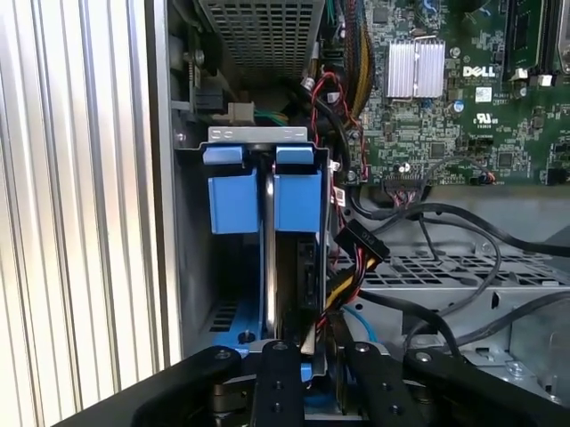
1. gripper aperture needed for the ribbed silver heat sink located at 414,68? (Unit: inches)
~1.8 inches
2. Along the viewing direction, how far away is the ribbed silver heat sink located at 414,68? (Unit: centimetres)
~27.7 centimetres
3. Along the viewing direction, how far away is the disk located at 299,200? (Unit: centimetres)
~16.1 centimetres
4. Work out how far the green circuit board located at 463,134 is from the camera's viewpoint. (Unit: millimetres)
~291 millimetres
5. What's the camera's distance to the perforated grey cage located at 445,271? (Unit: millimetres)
~262 millimetres
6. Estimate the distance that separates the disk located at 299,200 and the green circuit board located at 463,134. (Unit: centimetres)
~20.2 centimetres
